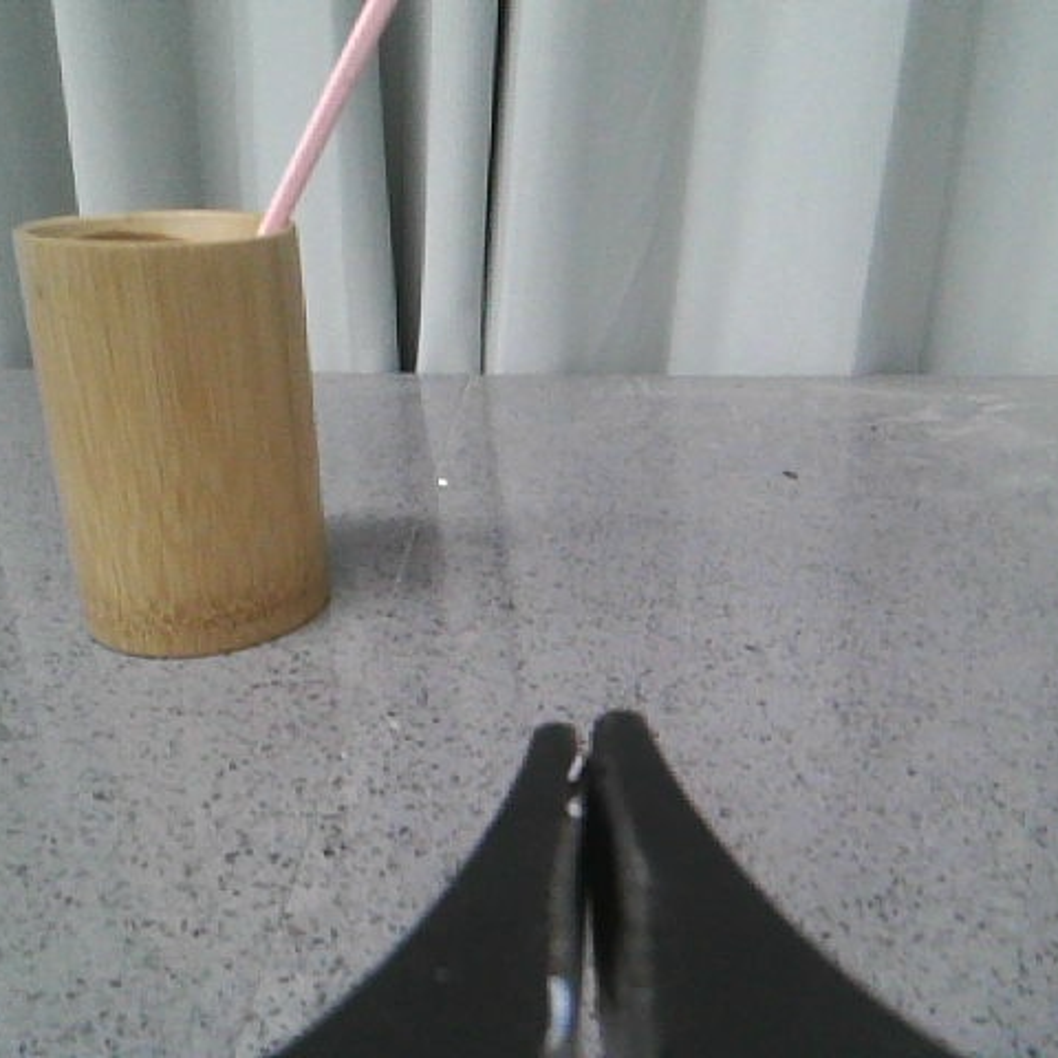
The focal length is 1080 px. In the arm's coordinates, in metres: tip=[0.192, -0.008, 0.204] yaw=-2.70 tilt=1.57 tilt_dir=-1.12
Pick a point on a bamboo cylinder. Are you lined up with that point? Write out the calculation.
Bamboo cylinder: pixel (173, 428)
Spot straight below the gripper: below the image
Offset right in the image ≈ -0.123 m
Offset up in the image ≈ 0.201 m
Image right, in the arm's axes = (cos(yaw), sin(yaw)) = (cos(-2.70), sin(-2.70)) = (-0.904, -0.427)
Image up, in the arm's axes = (-sin(yaw), cos(yaw)) = (0.427, -0.904)
Move = offset right * image right + offset up * image up = -0.123 * (-0.904, -0.427) + 0.201 * (0.427, -0.904) = (0.197, -0.129) m
New position = tip + move = (0.192, -0.008) + (0.197, -0.129) = (0.389, -0.137) m
Distance to move = sqrt(0.197^2 + (-0.129)^2) = 0.235 m
Lined up (within 0.02 m)? 0.235 >= 0.02, so no
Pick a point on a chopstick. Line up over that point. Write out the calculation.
Chopstick: pixel (329, 102)
Spot straight below the gripper: below the image
Offset right in the image ≈ -0.079 m
Offset up in the image ≈ 0.254 m
Image right, in the arm's axes = (cos(yaw), sin(yaw)) = (cos(-2.70), sin(-2.70)) = (-0.904, -0.427)
Image up, in the arm's axes = (-sin(yaw), cos(yaw)) = (0.427, -0.904)
Move = offset right * image right + offset up * image up = -0.079 * (-0.904, -0.427) + 0.254 * (0.427, -0.904) = (0.180, -0.196) m
New position = tip + move = (0.192, -0.008) + (0.180, -0.196) = (0.372, -0.204) m
Distance to move = sqrt(0.180^2 + (-0.196)^2) = 0.266 m
Already lined up (within 0.02 m)? 0.266 >= 0.02, so no
